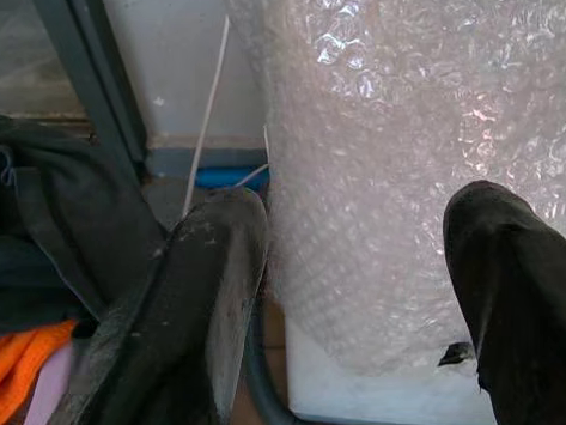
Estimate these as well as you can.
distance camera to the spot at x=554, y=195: 195 millimetres.
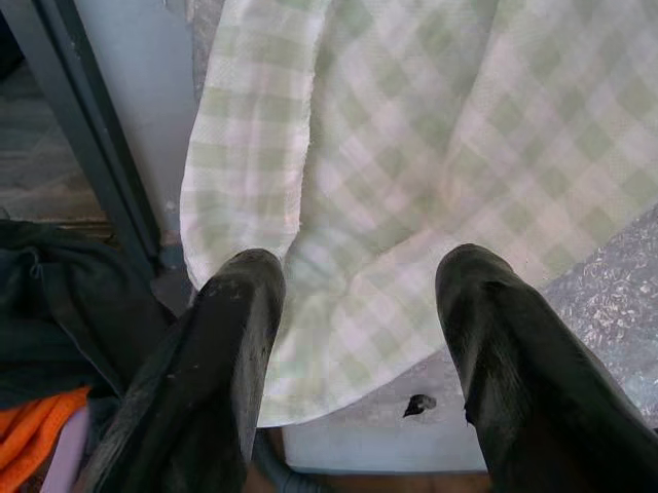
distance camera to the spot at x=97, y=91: 682 millimetres.
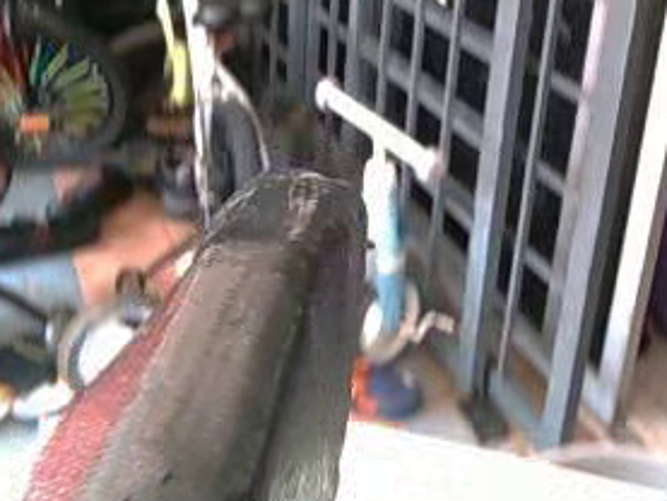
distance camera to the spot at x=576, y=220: 1242 millimetres.
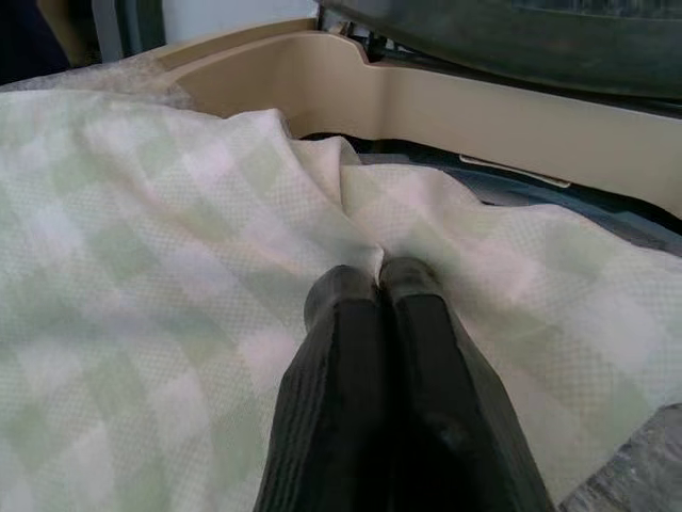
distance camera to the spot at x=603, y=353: 82 millimetres.
